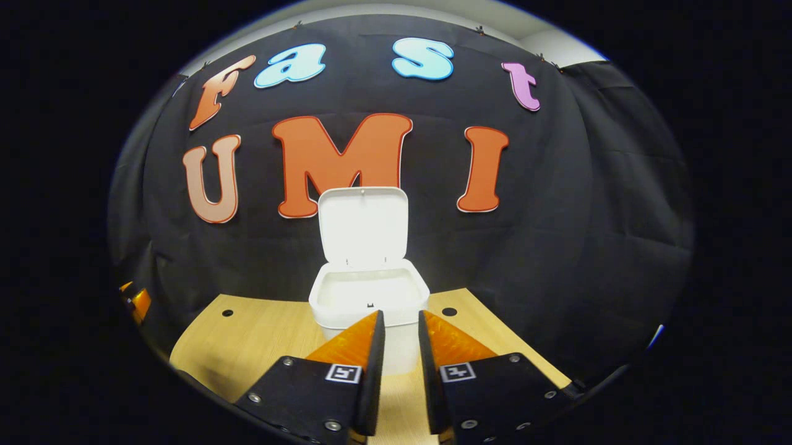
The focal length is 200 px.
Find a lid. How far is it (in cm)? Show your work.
Pixel: (361, 211)
Edges: (319, 226), (407, 226)
Apparent span = 407 − 319 = 88 px
Physical span ≈ 18.7 cm
Depth = focal length × physical span ÷ apparent span = 200 × 18.7 ÷ 88 = 42.5 cm
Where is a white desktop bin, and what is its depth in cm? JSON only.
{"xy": [369, 282], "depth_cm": 43.7}
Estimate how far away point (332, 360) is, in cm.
8.0
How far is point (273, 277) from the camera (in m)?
0.55
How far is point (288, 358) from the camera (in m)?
0.07
